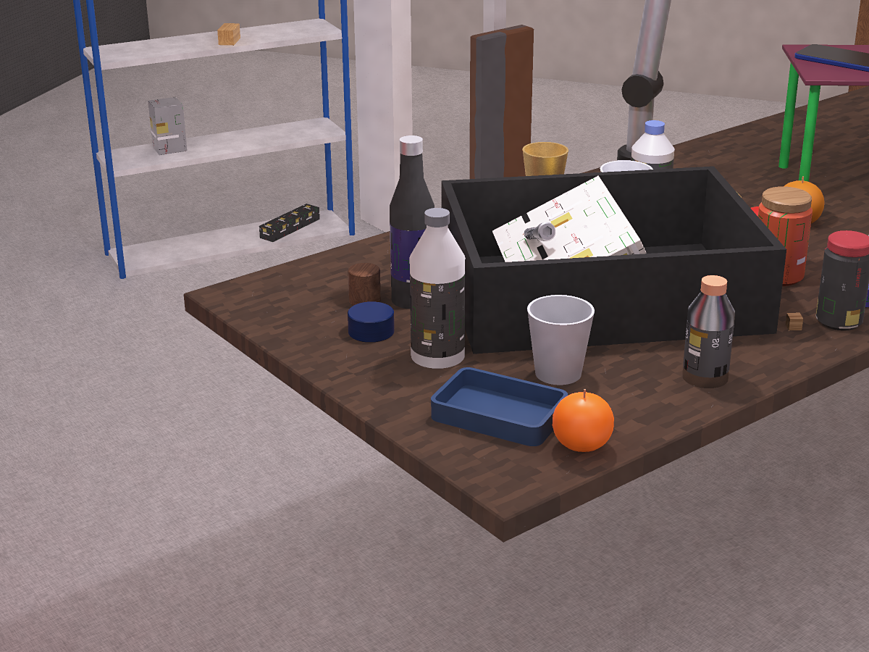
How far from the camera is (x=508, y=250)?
188.9 centimetres

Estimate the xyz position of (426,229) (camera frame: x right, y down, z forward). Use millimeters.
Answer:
(-9, -117, 1671)

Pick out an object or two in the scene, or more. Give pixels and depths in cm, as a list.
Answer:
- cylinder (363, 283): 185.9 cm
- block (794, 321): 180.4 cm

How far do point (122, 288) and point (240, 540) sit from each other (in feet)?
3.855

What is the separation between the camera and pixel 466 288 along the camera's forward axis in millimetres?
1778

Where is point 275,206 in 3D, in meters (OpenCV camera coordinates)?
(-0.464, -0.348, 4.037)

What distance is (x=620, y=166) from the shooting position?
2.139 metres

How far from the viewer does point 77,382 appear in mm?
3114

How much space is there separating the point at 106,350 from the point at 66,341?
0.114 metres

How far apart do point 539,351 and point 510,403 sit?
0.251ft

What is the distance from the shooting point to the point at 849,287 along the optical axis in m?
1.774

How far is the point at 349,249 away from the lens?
205.0cm

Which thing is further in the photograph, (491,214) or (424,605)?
(424,605)

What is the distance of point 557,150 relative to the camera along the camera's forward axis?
222.4 centimetres

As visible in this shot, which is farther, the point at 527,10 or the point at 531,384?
the point at 527,10

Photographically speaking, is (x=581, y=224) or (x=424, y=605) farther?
(x=424, y=605)

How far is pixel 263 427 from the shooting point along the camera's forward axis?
9.633 feet

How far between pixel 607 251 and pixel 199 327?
5.844 feet
